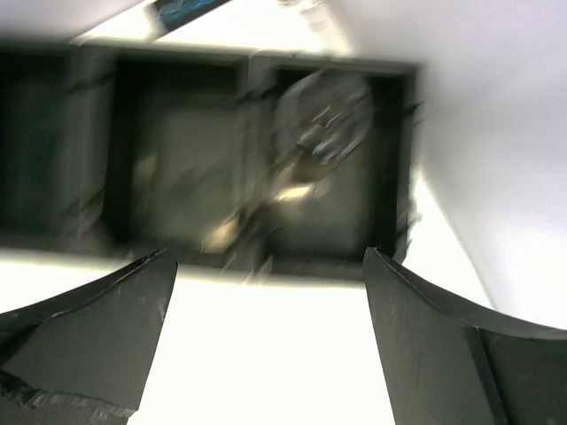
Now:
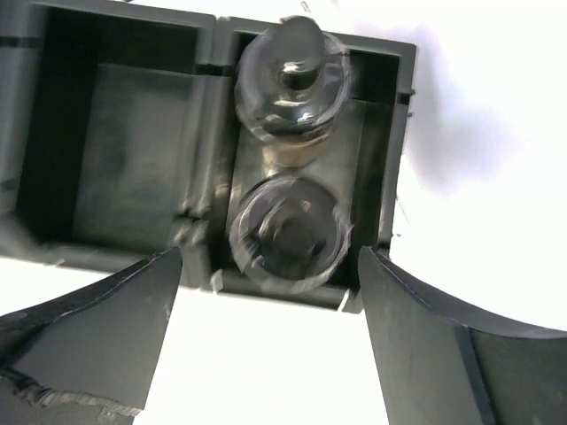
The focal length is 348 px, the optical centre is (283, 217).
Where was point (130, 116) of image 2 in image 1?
[177, 133]
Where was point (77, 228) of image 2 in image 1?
[139, 230]
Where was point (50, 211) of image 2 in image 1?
[122, 217]
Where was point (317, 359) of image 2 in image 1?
[346, 329]
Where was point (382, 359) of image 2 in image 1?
on the gripper
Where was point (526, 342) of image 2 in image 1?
on the gripper
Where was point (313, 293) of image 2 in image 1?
[342, 273]
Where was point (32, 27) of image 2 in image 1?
[108, 71]
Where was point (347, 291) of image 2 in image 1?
hidden
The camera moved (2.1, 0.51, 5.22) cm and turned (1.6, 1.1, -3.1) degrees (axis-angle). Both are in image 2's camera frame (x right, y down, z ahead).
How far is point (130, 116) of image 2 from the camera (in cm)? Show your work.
Match in image 1: (177, 133)
Lens distortion: small
Corrected for the turn = (177, 133) rotated by (-1.6, -1.1, 3.1) degrees = (175, 137)
Shift in x = 175 − 130 = 45 px
Pixels from centre = 175 − 283 = -108 px
Depth = (focal length × move right − pixels from centre × move ahead) / shift = (348 × 2.1 − (-108) × 5.22) / 45 = (730.8 − (-563.76)) / 45 = 1294.56 / 45 = 28.8 cm
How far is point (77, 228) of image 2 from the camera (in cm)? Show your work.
Match in image 1: (139, 230)
Lens distortion: small
Corrected for the turn = (139, 230) rotated by (-1.6, -1.1, 3.1) degrees = (130, 232)
Shift in x = 130 − 77 = 53 px
Pixels from centre = 130 − 283 = -153 px
Depth = (focal length × move right − pixels from centre × move ahead) / shift = (348 × 2.1 − (-153) × 5.22) / 53 = (730.8 − (-798.66)) / 53 = 1529.46 / 53 = 28.9 cm
